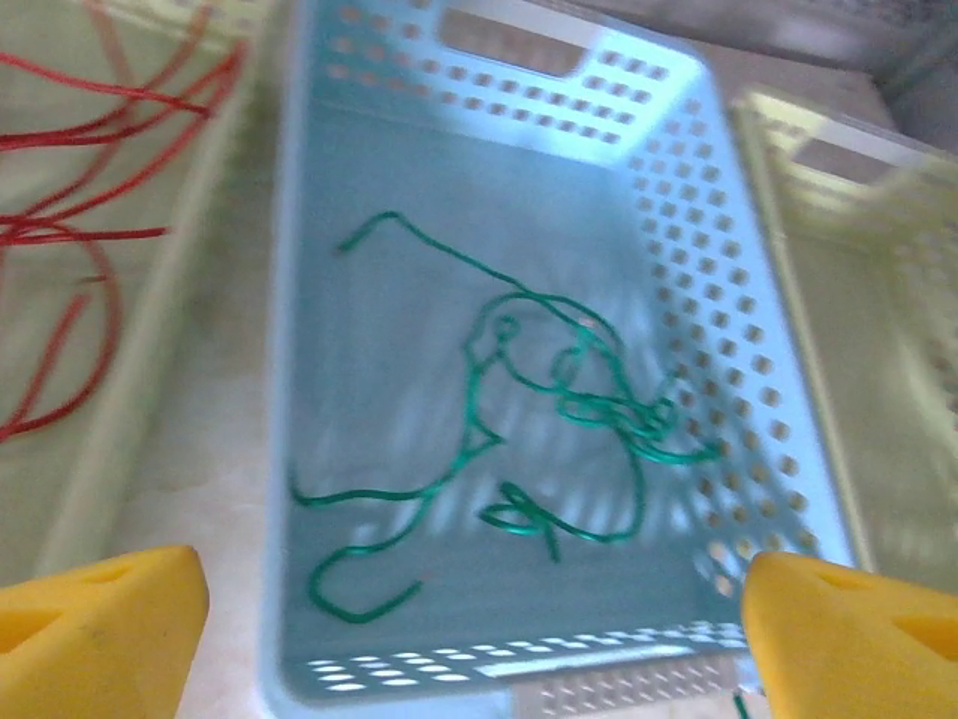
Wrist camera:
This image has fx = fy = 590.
Tool tip up/down in camera frame to the blue basket seen at <550, 138>: Up
the yellow basket seen at <856, 198> target offset from the jaw tips: Right: 26 cm, up: 0 cm, forward: 33 cm
gripper lateral delta to the blue basket seen at <550, 138>: Right: 4 cm
